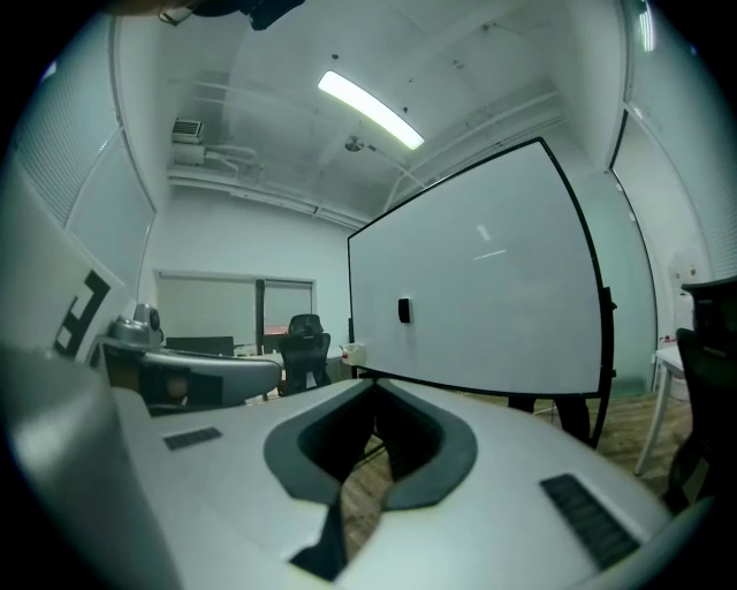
Query: Checking: how far is the eraser at x=403, y=308 from my camera right now?
Result: about 0.76 m
Query: how about the surface at x=400, y=302, is it farther than 1 m from the camera
Result: no
Query: Distance between the eraser at x=403, y=308 and the surface at x=529, y=287 please
Result: about 0.49 m
Query: Now determine: the surface at x=348, y=292 or the surface at x=329, y=161, which is farther from the camera?
Result: the surface at x=348, y=292
Query: Is the surface at x=317, y=282 farther from the camera than the surface at x=529, y=287, or is it the other way around?
Result: the surface at x=317, y=282
